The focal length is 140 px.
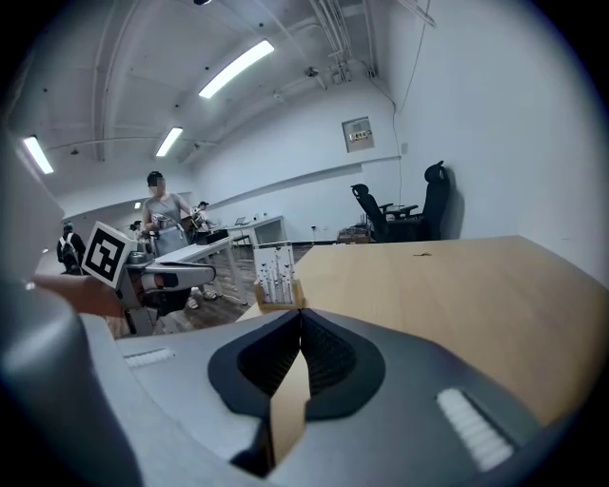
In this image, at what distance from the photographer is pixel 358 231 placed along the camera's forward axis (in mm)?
2289

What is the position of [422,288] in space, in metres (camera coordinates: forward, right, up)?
(0.250, 0.264, -0.113)

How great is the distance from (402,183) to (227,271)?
3248 millimetres

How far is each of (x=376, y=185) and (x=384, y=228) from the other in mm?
949

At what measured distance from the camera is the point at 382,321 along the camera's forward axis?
20.9 centimetres

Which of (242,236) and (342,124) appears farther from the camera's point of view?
(242,236)

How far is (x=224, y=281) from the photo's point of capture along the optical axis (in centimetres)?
200.9

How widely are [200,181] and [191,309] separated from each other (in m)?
3.96

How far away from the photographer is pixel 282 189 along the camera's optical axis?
9.467 feet

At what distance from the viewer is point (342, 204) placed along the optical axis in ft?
8.23

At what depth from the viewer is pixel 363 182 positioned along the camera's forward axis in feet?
7.30

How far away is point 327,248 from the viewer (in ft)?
1.94

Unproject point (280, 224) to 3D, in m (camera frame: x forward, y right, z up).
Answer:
(3.135, -0.458, 0.288)

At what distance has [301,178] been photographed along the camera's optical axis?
8.680 ft

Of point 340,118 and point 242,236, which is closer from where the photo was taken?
point 340,118

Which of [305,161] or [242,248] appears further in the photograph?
[242,248]

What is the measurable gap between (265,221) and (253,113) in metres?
2.28

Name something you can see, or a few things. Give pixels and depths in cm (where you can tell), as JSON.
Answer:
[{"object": "card stand", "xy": [279, 306], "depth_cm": 29.3}, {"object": "person", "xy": [165, 224]}]
